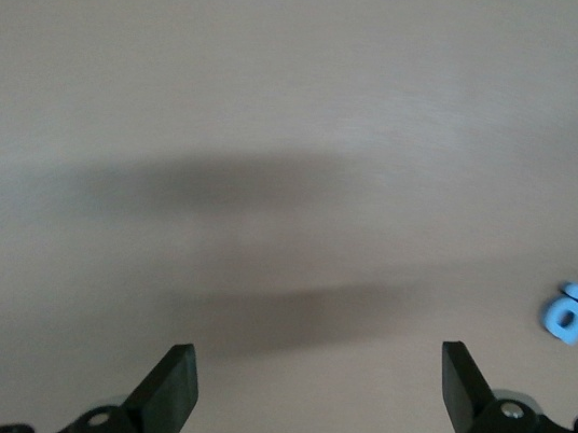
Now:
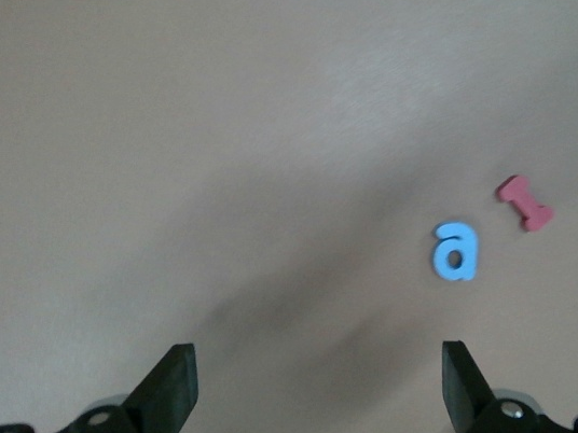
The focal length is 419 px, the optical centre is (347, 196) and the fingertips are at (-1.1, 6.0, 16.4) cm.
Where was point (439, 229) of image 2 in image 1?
[569, 287]
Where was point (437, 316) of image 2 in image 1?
[518, 356]
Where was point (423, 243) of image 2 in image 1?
[547, 289]
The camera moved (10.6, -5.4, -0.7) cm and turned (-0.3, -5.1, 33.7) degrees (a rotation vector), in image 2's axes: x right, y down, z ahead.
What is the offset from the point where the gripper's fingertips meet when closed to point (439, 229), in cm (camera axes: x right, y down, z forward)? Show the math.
In image 1: (569, 287)
Lens distortion: small
Corrected for the turn = (569, 287) rotated by (0.3, 5.1, -33.7) degrees = (631, 133)
Shift in x = 631 - 439 = 192 px
Pixels from centre = 631 - 347 = 284 px
Depth = (focal length × move right - pixels from centre × move ahead) / shift = (419 × 10.6 - 284 × (-0.7)) / 192 = (4441.4 - (-198.8)) / 192 = 4640.2 / 192 = 24.2 cm
Right of the camera = (x - centre x) × depth / focal length = (439 - 347) × 24.2 / 419 = 5.3 cm
Down from the camera = (y - centre y) × depth / focal length = (229 - 196) × 24.2 / 419 = 1.9 cm
Offset = (right, down, depth) - fingertips = (5.3, 1.9, 24.2) - (-1.1, 6.0, 16.4) = (6.4, -4.1, 7.8) cm
If I closed now, would that point be between the fingertips? no
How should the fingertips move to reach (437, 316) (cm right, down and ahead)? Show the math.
In image 1: (518, 356)
Lens distortion: small
Corrected for the turn = (518, 356) rotated by (0.3, 5.1, -33.7) degrees = (625, 223)
Shift in x = 625 - 437 = 188 px
Pixels from centre = 625 - 347 = 278 px
Depth = (focal length × move right - pixels from centre × move ahead) / shift = (419 × 10.6 - 278 × (-0.7)) / 188 = (4441.4 - (-194.6)) / 188 = 4636 / 188 = 24.7 cm
Right of the camera = (x - centre x) × depth / focal length = (437 - 347) × 24.7 / 419 = 5.3 cm
Down from the camera = (y - centre y) × depth / focal length = (316 - 196) × 24.7 / 419 = 7.1 cm
Offset = (right, down, depth) - fingertips = (5.3, 7.1, 24.7) - (-1.1, 6.0, 16.4) = (6.4, 1.1, 8.3) cm
If I closed now, would that point be between the fingertips? no
